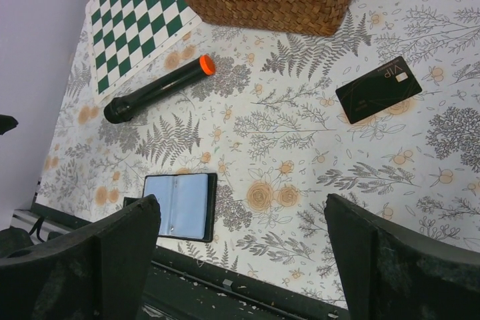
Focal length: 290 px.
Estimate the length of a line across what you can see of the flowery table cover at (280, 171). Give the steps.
Physical span ≈ 35.8 cm
Edge pixels: (280, 33), (280, 286)
Span in pixels = 286 - 33 = 253 px
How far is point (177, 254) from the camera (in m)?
0.456
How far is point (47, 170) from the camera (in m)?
0.706
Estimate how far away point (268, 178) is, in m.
0.399
